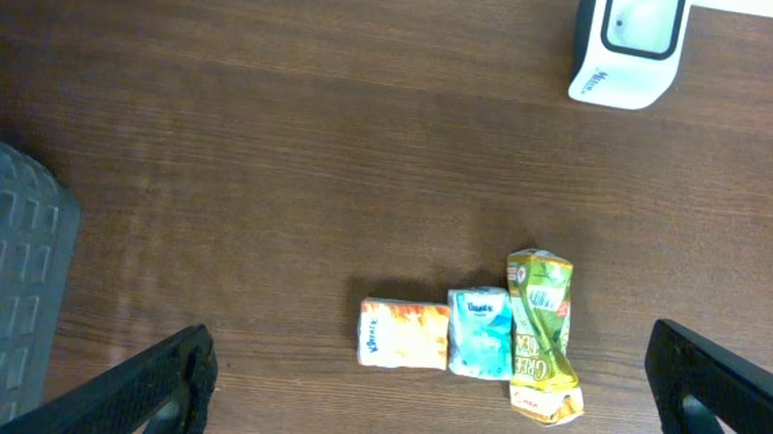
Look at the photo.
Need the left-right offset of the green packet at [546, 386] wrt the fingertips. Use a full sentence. The left/right gap between the gripper fingers and the green packet at [546, 386] measures 88 millimetres right.
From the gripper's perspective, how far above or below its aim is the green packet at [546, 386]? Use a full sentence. To bring the jaws onto the green packet at [546, 386] vertically in the wrist view, the gripper should travel 220 millimetres down.
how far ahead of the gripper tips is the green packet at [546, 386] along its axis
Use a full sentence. Only counting the approach direction, the green packet at [546, 386] is forward of the fingertip plane by 174 millimetres.
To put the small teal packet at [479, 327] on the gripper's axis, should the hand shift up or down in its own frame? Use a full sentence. In the gripper's frame, pointing straight at the small teal packet at [479, 327] requires the gripper to move down.
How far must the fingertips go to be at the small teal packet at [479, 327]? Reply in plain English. Straight-line range from the fingertips to the small teal packet at [479, 327]: 286 millimetres.
